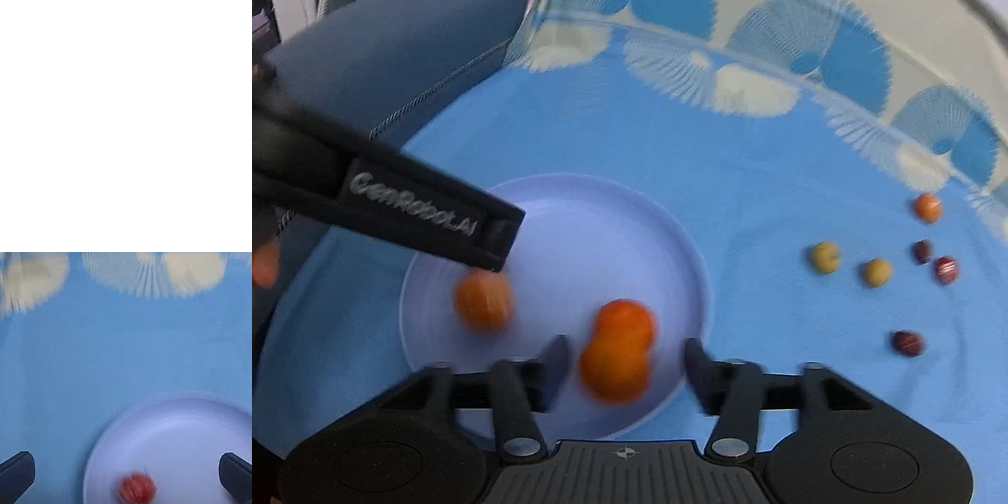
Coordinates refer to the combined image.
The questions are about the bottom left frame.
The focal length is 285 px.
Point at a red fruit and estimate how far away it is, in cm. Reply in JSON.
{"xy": [136, 489], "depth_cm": 22.5}
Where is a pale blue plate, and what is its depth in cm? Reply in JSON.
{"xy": [187, 433], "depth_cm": 27.7}
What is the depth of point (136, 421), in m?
0.274
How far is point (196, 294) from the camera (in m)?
0.437
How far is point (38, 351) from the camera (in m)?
0.362
